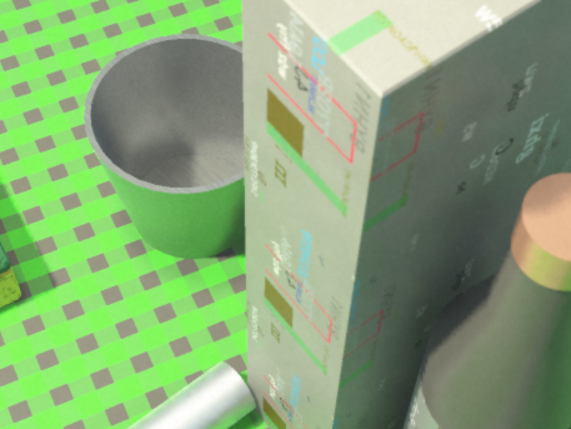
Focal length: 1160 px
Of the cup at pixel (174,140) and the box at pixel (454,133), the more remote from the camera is the cup.
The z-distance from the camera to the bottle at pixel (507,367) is 373 millimeters.
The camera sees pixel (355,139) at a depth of 299 millimeters.
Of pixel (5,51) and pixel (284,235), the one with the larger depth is pixel (5,51).
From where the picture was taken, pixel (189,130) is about 600 millimeters away.
